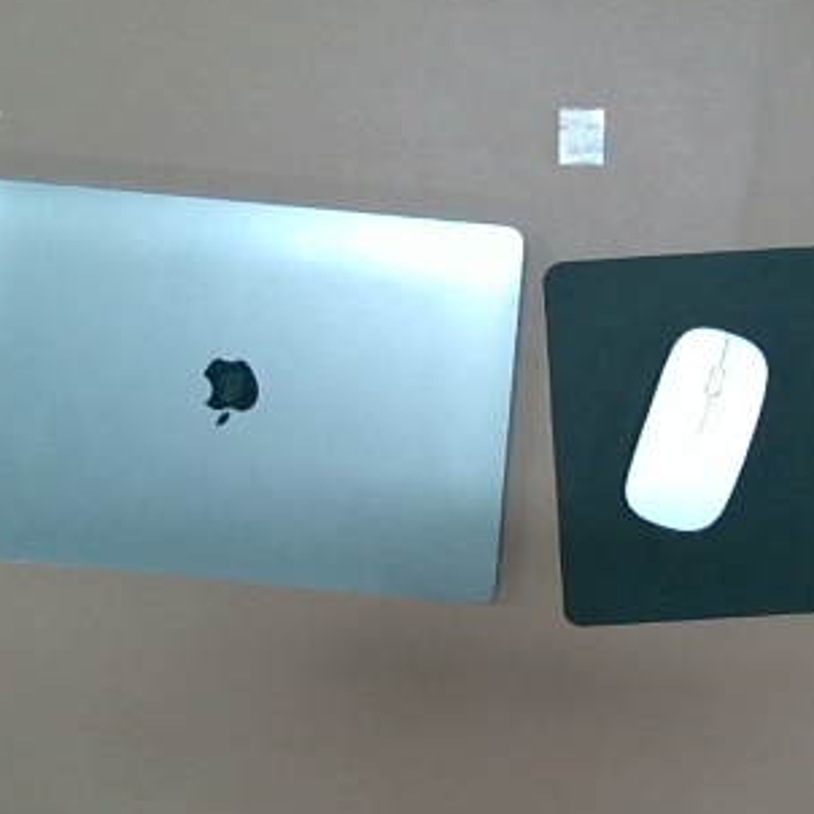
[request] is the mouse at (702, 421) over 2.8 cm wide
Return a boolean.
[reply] True
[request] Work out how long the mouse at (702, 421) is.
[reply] 11.3 cm
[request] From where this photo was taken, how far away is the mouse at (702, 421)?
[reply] 58.3 cm
